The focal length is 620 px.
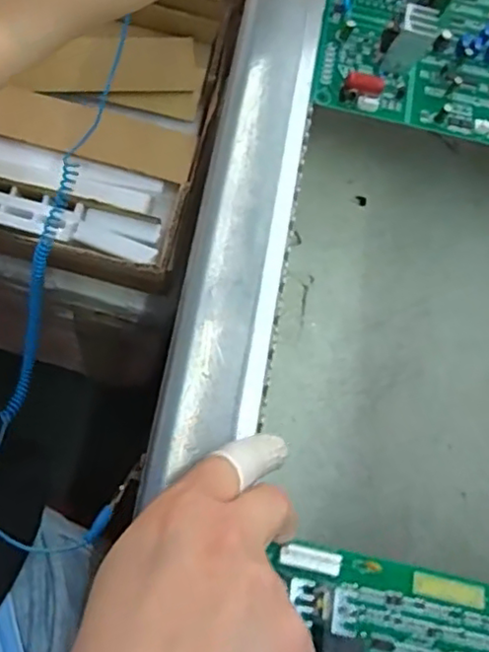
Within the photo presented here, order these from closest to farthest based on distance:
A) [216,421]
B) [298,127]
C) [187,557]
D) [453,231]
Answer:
[187,557]
[216,421]
[298,127]
[453,231]

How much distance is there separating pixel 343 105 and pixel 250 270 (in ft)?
0.443

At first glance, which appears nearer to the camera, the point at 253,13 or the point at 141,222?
the point at 253,13

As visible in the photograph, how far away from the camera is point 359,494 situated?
42.2cm

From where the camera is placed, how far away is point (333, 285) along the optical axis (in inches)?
18.22

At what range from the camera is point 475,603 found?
32.4 centimetres

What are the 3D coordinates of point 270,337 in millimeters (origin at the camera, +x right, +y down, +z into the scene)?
(12, 4, 331)

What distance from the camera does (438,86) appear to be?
396 mm

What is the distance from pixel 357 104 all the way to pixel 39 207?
0.741 ft

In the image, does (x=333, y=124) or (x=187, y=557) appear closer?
(x=187, y=557)

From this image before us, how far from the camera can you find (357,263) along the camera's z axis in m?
0.471

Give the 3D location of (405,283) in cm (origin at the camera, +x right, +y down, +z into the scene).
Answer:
(11.7, -3.5, 47.3)

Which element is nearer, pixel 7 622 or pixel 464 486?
pixel 7 622

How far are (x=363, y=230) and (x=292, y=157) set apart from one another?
0.138 meters

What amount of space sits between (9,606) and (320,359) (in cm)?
26.2

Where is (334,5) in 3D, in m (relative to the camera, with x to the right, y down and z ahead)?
(0.061, -0.216, 0.397)

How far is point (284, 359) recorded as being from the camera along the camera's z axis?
17.35 inches

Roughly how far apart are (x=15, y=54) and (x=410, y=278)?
0.327m

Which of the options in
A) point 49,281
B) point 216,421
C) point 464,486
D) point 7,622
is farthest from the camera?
point 49,281

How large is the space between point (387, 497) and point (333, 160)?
24.6cm

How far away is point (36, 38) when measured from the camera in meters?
0.251

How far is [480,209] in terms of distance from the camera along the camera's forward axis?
500 millimetres

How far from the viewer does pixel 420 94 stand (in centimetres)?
39.3
